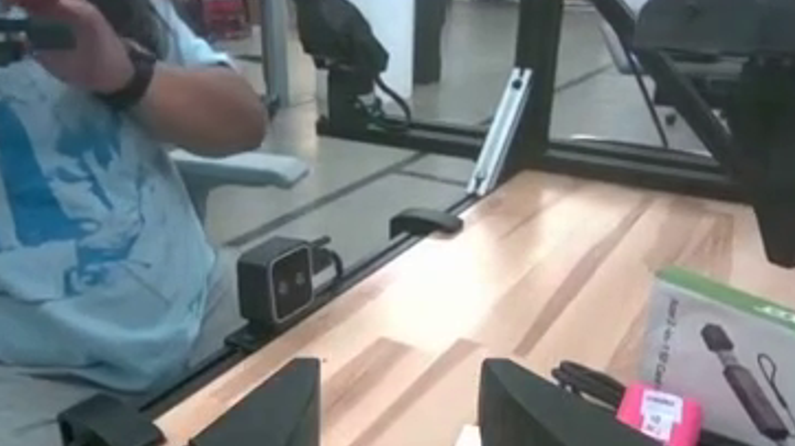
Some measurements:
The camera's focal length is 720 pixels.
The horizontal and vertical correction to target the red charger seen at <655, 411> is 13.2 cm to the right and 11.8 cm down.
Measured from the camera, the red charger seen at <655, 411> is 31.6 cm away.
